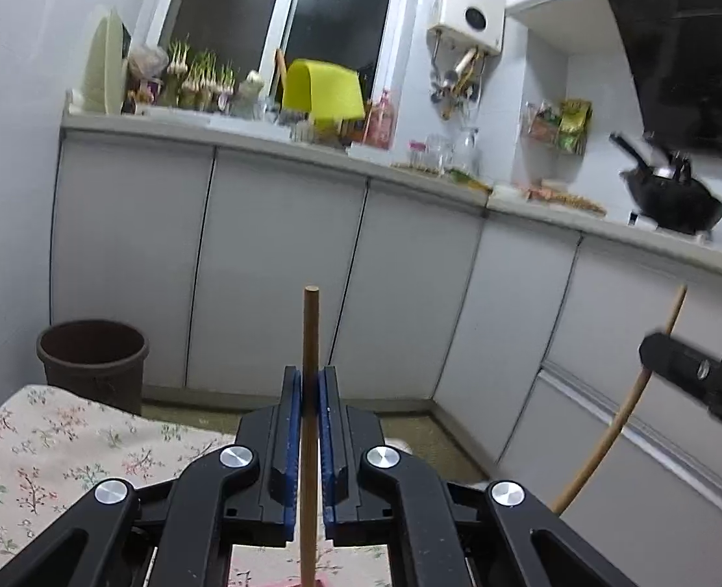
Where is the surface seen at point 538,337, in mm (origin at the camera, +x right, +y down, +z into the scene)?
(458, 113, 953)

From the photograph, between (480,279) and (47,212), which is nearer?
(47,212)

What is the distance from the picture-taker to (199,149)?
0.855m

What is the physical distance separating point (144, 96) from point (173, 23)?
0.403m

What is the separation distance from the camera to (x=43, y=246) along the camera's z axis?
737 mm

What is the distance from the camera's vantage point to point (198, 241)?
92.0cm

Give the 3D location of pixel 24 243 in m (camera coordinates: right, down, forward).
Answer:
(-0.713, -0.104, 0.626)

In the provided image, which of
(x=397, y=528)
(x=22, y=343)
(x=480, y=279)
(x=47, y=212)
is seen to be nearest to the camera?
(x=397, y=528)

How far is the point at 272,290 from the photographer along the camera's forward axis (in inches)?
40.50

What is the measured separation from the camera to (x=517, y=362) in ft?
3.312

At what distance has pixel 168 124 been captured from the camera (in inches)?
31.51

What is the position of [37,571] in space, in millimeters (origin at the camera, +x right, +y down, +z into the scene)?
(-50, 46, 36)

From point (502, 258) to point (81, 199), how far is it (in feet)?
3.753

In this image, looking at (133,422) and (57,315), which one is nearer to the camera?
(133,422)

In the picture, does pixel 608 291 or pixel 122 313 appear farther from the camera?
pixel 122 313

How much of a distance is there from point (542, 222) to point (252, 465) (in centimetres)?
105.5

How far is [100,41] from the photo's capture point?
71.6 centimetres

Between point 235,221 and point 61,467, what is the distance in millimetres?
717

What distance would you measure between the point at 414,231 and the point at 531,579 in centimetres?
110.8

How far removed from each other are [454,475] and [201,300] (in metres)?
0.862

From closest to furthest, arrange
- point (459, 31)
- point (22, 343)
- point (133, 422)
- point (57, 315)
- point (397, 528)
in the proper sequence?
1. point (397, 528)
2. point (133, 422)
3. point (22, 343)
4. point (57, 315)
5. point (459, 31)

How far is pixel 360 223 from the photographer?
1058 millimetres

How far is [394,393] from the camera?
1285mm
